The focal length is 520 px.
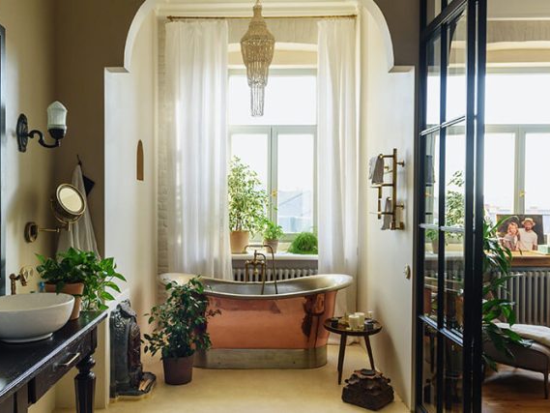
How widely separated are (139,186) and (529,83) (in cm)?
413

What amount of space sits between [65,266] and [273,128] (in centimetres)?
323

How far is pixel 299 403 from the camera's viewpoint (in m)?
3.55

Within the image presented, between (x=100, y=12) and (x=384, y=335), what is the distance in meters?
3.04

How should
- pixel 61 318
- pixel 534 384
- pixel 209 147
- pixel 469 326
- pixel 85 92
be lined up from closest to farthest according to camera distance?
pixel 61 318 → pixel 469 326 → pixel 85 92 → pixel 534 384 → pixel 209 147

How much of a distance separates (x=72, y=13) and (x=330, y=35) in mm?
2596

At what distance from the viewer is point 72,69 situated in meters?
3.19

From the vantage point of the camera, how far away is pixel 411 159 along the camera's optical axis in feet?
10.8

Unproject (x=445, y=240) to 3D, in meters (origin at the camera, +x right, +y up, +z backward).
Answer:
(0.91, -0.18, -2.84)

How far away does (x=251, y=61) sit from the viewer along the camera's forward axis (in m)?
4.19

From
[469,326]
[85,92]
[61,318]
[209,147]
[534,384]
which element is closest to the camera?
[61,318]

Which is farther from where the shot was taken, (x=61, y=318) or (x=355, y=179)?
(x=355, y=179)

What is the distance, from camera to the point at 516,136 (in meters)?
5.58

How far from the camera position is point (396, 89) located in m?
3.67

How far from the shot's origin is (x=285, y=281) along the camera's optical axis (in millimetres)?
4687

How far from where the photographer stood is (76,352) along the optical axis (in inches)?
89.5

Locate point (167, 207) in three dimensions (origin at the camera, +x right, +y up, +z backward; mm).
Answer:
(-1045, -10, -5035)

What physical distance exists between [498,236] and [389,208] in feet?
7.63

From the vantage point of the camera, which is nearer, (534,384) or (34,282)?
(34,282)

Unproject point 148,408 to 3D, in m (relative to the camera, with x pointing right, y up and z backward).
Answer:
(-0.83, -1.33, -3.39)

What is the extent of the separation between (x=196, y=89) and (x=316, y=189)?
1602mm

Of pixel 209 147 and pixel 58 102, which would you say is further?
pixel 209 147

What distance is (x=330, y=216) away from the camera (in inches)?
198
